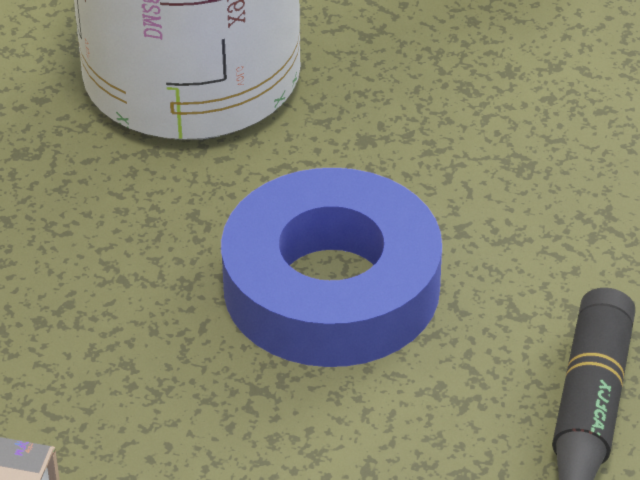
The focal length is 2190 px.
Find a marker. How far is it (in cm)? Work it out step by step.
Location: (593, 383)
Edge pixels: (565, 380), (621, 390)
Size in the image = √((621 − 565)² + (390 − 380)²) = 57 px
Physical size ≈ 1.6 cm
Distance = focal length × physical size ÷ size in the image = 2190 × 1.6 ÷ 57 = 61.5 cm
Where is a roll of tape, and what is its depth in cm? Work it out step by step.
Location: (338, 307)
Edge pixels: (222, 267), (440, 267)
Size in the image = 440 − 222 = 218 px
Physical size ≈ 6.5 cm
Distance = focal length × physical size ÷ size in the image = 2190 × 6.5 ÷ 218 = 65.3 cm
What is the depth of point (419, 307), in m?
0.654
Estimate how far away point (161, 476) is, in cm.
62.4
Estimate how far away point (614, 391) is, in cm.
62.8
